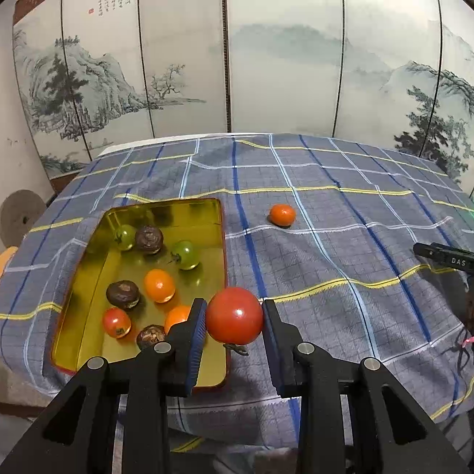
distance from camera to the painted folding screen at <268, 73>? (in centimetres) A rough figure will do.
71
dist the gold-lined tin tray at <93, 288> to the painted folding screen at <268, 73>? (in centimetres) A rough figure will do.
96
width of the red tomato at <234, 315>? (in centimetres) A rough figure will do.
3
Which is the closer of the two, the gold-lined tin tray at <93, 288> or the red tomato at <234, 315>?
red tomato
